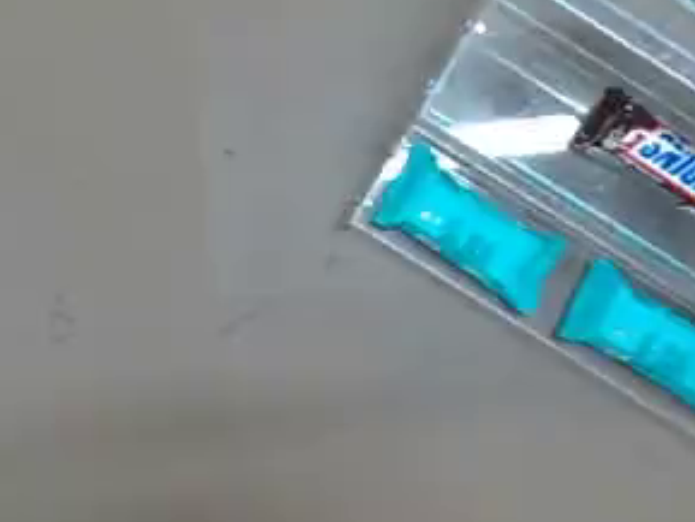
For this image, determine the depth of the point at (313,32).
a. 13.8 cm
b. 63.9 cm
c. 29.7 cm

b

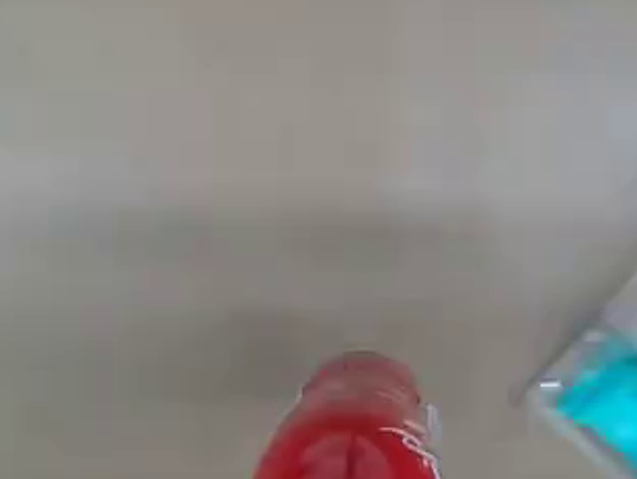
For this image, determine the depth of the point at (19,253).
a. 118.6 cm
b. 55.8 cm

b

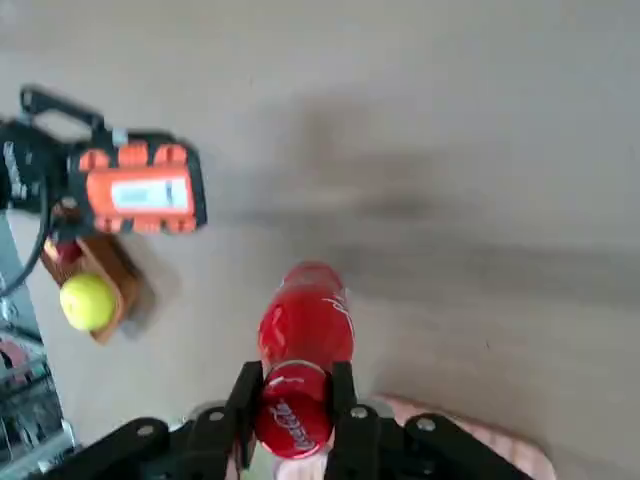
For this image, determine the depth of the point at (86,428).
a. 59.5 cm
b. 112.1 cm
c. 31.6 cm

b

